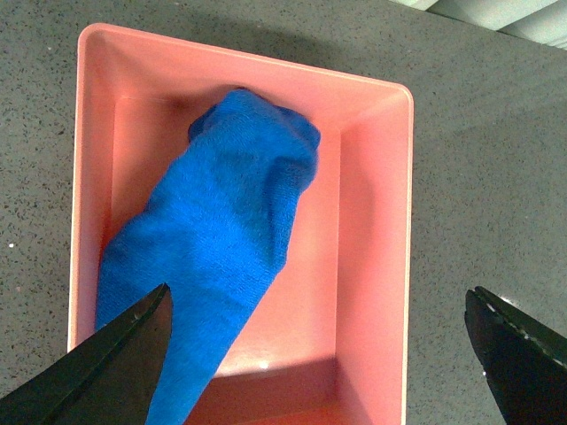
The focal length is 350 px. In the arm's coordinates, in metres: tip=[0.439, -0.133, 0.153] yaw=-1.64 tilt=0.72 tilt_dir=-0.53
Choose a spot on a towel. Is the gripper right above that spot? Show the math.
Towel: pixel (222, 240)
Spot straight below the gripper: (210, 269)
Gap right in the picture ≈ 0.007 m
Gap up in the picture ≈ 0.022 m
Picture right, in the arm's axes = (cos(yaw), sin(yaw)) = (cos(-1.64), sin(-1.64)) = (-0.069, -0.998)
Picture up, in the arm's axes = (-sin(yaw), cos(yaw)) = (0.998, -0.069)
Move = gap right * picture right + gap up * picture up = 0.007 * (-0.069, -0.998) + 0.022 * (0.998, -0.069) = (0.021, -0.009) m
Target = tip + move = (0.439, -0.133) + (0.021, -0.009) = (0.460, -0.142) m
Length of the move = sqrt(0.021^2 + (-0.009)^2) = 0.023 m
Lined up (within 0.02 m)? 0.023 >= 0.02, so no
